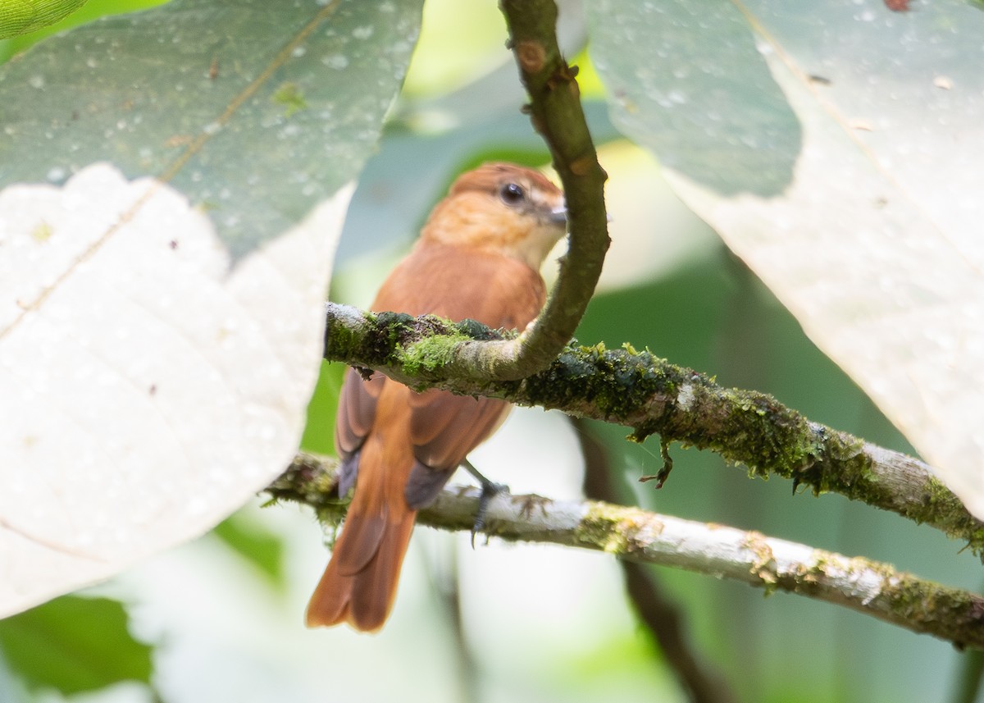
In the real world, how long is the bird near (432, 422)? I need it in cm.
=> 17.5cm.
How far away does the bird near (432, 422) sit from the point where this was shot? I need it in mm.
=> 567mm.
